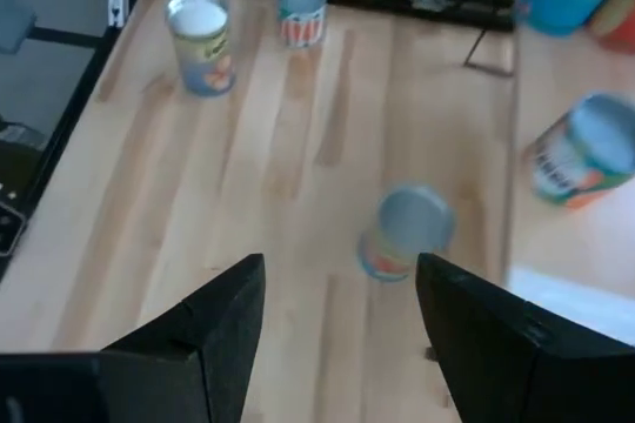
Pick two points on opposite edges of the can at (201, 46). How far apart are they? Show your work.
Real size ≈ 5.9 cm
Opposite edges: (175, 50), (228, 44)
Size in the image = √((228 − 175)² + (50 − 44)²) = 53 px
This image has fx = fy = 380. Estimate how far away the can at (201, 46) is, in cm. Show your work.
Distance = focal length × real size ÷ size in the image = 380 × 5.9 ÷ 53 = 42.3 cm
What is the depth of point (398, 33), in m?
0.560
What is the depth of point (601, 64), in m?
0.358
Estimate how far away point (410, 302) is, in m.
0.396
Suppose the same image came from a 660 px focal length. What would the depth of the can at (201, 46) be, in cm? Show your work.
Distance = focal length × real size ÷ size in the image = 660 × 5.9 ÷ 53 = 73.5 cm
